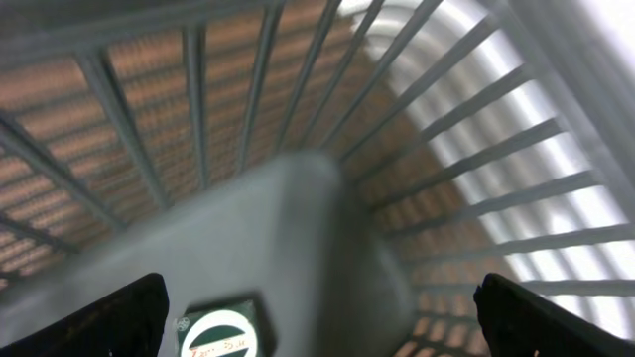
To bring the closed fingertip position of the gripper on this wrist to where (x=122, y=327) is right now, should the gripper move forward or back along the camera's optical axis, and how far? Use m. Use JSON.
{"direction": "back", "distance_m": 0.018}

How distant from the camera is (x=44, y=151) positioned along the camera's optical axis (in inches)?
5.35

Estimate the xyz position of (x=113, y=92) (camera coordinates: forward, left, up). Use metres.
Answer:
(0.129, 0.084, 0.035)

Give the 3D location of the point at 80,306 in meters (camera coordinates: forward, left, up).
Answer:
(0.257, 0.193, -0.103)

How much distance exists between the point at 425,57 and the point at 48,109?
0.683ft

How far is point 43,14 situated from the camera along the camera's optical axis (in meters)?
0.091

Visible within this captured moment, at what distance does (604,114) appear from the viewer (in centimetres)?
17.7

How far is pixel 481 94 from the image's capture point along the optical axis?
210 mm

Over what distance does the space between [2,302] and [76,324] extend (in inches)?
10.41

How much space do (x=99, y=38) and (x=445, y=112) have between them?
0.209 meters

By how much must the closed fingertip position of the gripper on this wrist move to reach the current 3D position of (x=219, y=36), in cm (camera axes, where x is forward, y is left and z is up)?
(4.0, 4.1, 9.4)

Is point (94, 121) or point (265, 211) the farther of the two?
point (265, 211)

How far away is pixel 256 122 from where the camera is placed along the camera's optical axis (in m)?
0.229

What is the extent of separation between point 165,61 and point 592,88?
22.1 cm

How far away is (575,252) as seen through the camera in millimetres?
211

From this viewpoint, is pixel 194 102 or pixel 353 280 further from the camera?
pixel 353 280

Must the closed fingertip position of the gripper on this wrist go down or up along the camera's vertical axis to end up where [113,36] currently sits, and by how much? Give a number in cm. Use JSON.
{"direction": "up", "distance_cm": 8.2}

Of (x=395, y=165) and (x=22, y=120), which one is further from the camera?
(x=395, y=165)

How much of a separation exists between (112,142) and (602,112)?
0.855 ft

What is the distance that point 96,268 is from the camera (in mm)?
267

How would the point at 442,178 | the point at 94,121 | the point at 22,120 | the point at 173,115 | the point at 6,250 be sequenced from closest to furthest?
the point at 22,120
the point at 94,121
the point at 173,115
the point at 6,250
the point at 442,178

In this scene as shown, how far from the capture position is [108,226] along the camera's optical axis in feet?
0.792

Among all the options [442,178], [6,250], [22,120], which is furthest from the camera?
[442,178]

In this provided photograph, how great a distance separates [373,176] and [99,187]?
22.9 centimetres

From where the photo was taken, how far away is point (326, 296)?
1.059 ft

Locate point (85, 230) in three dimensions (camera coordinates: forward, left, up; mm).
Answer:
(226, 166, -36)

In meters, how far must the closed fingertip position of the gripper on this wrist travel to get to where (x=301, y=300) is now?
0.235
